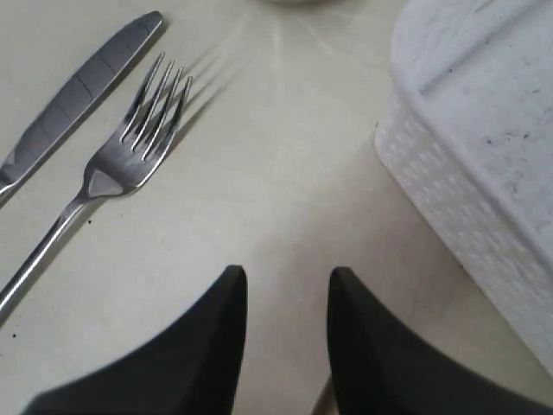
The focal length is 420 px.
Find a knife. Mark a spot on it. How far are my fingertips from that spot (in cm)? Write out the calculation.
Where the fingertips would meet: at (281, 310), depth ≈ 12.0 cm
Knife: at (92, 82), depth ≈ 19.2 cm
Ahead = object depth - fingertip depth = 19.2 - 12.0 = 7.2 cm
Right of the fingertips ≈ -8.3 cm
Down from the fingertips ≈ -8.2 cm
Straight-line distance = sqrt(ahead^2 + right^2 + down^2) = sqrt(7.2^2 + (-8.3)^2 + (-8.2)^2) = 13.7 cm
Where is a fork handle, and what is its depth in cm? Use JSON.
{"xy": [14, 290], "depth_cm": 18.5}
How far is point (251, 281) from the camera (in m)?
0.183
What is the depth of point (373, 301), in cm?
9.6
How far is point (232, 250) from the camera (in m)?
0.185
